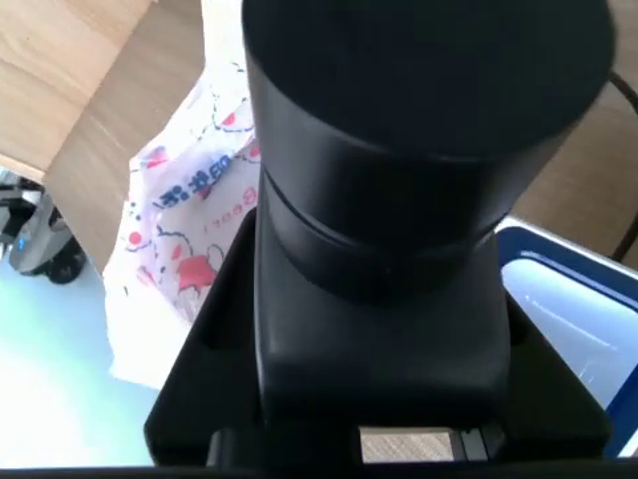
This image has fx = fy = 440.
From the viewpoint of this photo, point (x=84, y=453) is 1504 millimetres away.
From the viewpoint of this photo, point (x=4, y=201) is 1682 millimetres away.
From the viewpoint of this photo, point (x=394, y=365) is 66 millimetres away.
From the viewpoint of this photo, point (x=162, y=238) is 448 millimetres away.
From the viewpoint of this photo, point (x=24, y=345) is 1924 millimetres away.
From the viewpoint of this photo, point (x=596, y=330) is 184 millimetres away.
